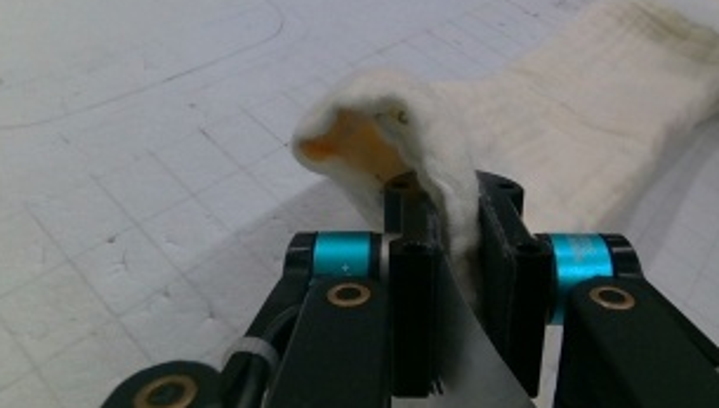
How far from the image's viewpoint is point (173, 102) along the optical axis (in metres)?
0.20

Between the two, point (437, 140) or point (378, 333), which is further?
point (437, 140)

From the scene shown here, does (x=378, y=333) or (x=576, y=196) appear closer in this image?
(x=378, y=333)

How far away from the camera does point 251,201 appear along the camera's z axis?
0.18m

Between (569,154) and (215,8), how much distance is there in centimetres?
17.8

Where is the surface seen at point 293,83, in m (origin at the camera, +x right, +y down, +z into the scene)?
(-0.028, -0.052, 0.221)

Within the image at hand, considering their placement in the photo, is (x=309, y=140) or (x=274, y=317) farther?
(x=309, y=140)

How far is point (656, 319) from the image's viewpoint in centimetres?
6.4

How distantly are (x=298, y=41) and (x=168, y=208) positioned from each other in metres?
0.11

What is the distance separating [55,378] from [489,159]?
5.88 inches

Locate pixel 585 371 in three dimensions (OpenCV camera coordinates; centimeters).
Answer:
(3.0, 2.2, 6.6)

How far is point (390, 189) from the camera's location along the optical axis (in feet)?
0.37

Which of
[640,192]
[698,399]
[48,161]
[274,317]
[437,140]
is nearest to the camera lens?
[698,399]

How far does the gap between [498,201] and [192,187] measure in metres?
0.11

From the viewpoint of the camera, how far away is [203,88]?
0.21m

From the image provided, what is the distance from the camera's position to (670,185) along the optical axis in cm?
21.8

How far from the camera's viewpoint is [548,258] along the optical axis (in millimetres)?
78

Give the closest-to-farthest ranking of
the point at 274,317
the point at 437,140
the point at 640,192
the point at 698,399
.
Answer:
the point at 698,399
the point at 274,317
the point at 437,140
the point at 640,192

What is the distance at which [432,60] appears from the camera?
0.25m

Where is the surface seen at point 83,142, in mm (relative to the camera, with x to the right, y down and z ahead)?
(-94, -21, 182)

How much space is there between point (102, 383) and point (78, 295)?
27mm

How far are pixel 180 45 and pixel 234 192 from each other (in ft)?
0.29

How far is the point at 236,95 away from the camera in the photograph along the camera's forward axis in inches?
8.28
